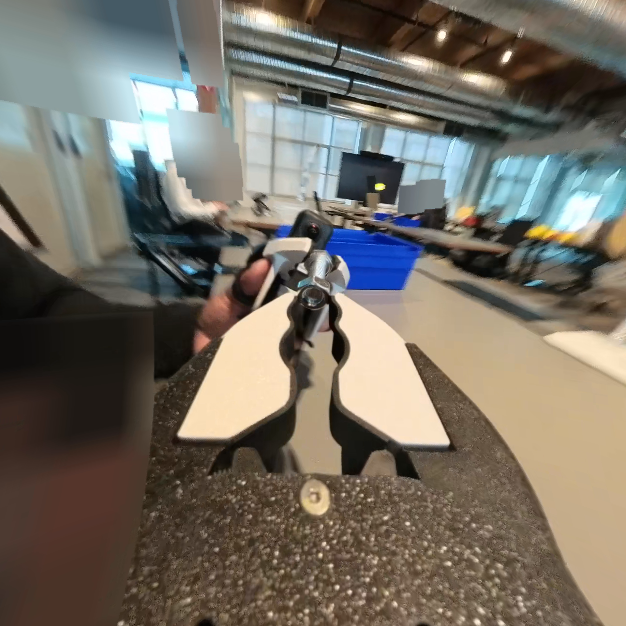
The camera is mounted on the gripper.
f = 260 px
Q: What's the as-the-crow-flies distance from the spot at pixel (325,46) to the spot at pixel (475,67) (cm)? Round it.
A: It comes to 256 cm.
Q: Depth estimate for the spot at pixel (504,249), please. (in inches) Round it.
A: Close to 99 in.
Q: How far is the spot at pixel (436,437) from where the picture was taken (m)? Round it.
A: About 0.06 m from the camera.
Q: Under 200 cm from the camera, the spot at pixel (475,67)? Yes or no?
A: No.
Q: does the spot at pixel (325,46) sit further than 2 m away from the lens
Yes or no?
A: Yes.
